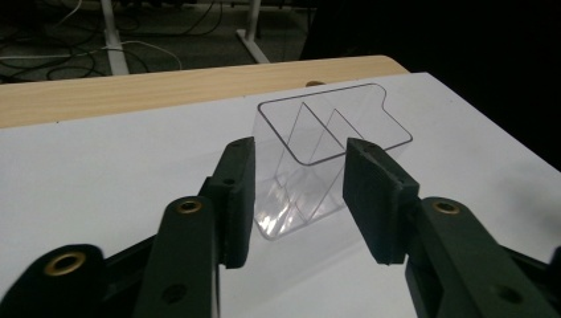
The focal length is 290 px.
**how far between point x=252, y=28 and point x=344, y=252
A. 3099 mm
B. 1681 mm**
B

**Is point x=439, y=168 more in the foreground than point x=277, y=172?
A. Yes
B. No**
B

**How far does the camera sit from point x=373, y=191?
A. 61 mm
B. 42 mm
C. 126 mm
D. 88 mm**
D

